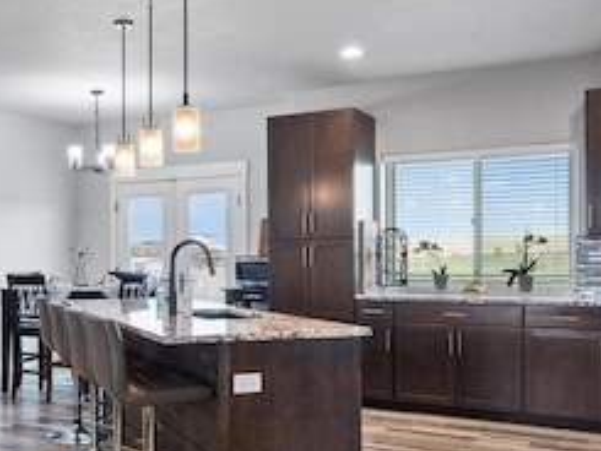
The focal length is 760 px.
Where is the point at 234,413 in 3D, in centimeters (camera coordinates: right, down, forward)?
(-29, 78, 312)

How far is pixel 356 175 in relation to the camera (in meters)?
6.30

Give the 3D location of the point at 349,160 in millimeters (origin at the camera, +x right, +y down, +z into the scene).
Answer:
(353, -512, 6219)

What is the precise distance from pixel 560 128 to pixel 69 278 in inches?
217

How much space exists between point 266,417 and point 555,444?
2648 millimetres

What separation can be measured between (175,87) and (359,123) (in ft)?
5.82

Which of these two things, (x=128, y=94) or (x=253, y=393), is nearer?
(x=253, y=393)

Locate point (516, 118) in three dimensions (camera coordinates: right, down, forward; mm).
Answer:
(1688, -851, 6536)

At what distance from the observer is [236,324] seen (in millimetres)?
3437

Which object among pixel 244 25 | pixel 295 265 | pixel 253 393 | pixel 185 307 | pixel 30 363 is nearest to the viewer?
pixel 253 393

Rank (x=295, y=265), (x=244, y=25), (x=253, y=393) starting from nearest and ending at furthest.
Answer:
(x=253, y=393) → (x=244, y=25) → (x=295, y=265)

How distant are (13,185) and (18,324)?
216 cm

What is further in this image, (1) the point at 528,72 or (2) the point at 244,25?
(1) the point at 528,72

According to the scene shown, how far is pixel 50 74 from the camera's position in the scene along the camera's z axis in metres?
6.21

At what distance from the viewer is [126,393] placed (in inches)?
117

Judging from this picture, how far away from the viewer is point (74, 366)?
3633mm

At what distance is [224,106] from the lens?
26.4 ft

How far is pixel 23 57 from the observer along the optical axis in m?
5.64

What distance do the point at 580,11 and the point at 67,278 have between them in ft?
19.9

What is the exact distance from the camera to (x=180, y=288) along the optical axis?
4.03 m

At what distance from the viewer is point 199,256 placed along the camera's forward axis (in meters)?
8.39

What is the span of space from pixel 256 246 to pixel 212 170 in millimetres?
995

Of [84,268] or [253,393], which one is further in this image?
[84,268]
